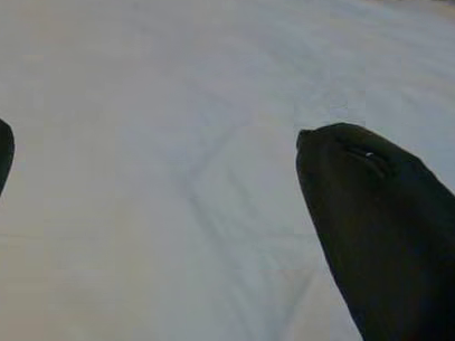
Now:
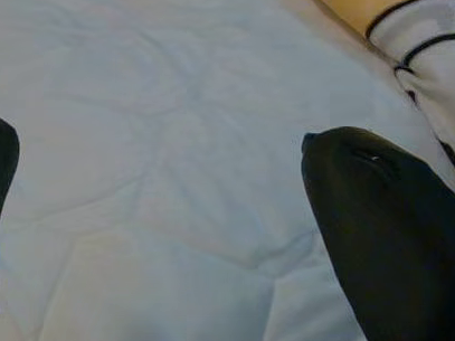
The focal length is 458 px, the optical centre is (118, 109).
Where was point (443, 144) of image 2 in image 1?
out of view
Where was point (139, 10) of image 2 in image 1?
[384, 62]
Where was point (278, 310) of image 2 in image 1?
out of view
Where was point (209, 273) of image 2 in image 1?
out of view
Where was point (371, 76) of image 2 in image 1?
out of view
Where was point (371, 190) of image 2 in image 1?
on the gripper
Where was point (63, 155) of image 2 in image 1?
hidden
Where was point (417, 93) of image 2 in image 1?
out of view
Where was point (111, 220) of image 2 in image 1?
hidden
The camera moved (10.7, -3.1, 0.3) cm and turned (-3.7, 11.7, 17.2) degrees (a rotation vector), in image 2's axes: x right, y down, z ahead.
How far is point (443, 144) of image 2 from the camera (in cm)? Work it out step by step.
Match in image 1: out of view, so can't triangulate
Depth ≈ 31.0 cm
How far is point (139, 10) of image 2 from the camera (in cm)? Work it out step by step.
Match in image 1: (384, 62)
Lens distortion: small
Without the rotation = (384, 62) rotated by (3.7, -11.7, -17.2) degrees = (247, -21)
Parallax in x = 247 − 139 = 108 px
Pixels from centre = 247 − 118 = 129 px
Depth = (focal length × move right − pixels from centre × move ahead) / parallax = (458 × 10.7 − 129 × 0.3) / 108 = (4900.6 − 38.7) / 108 = 4861.9 / 108 = 45.0 cm
